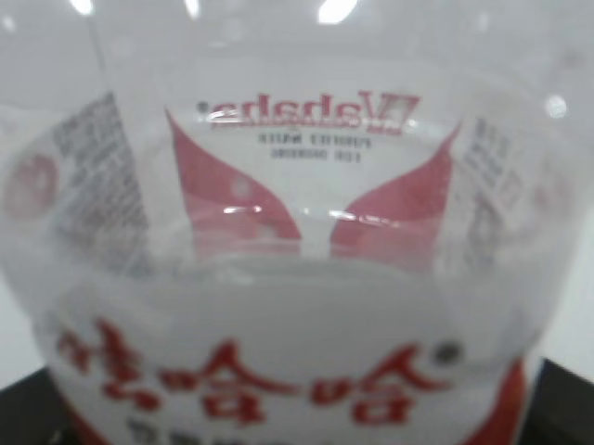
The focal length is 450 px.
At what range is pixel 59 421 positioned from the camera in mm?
60

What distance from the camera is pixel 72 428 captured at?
0.191ft

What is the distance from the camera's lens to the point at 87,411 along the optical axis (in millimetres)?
64

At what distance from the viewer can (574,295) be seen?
0.257 m

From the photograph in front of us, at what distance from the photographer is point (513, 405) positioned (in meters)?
0.066
